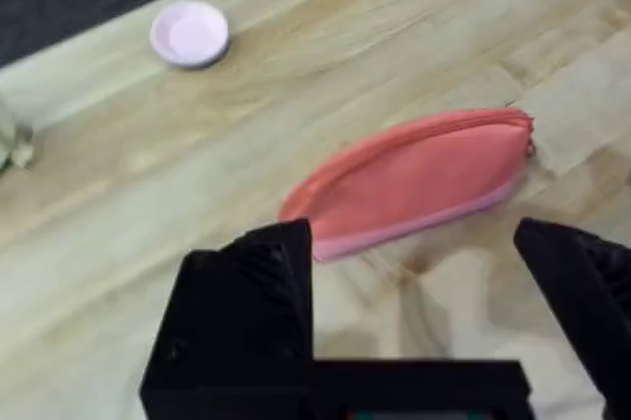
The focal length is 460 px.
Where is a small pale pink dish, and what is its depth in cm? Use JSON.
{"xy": [189, 28], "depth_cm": 48.7}
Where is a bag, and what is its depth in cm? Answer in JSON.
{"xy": [430, 170], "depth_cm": 37.2}
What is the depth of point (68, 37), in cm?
154.4
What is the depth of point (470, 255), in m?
0.42
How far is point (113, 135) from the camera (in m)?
0.45
